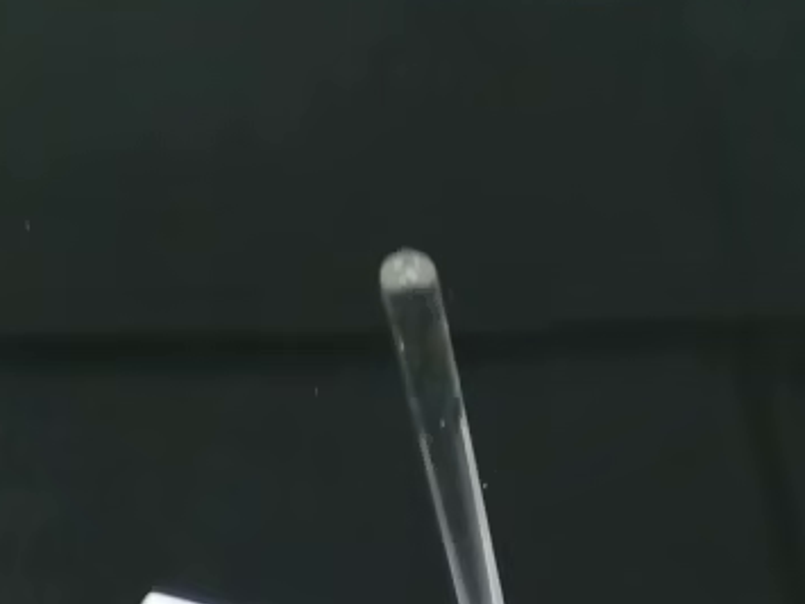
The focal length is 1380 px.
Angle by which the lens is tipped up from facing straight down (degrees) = 48
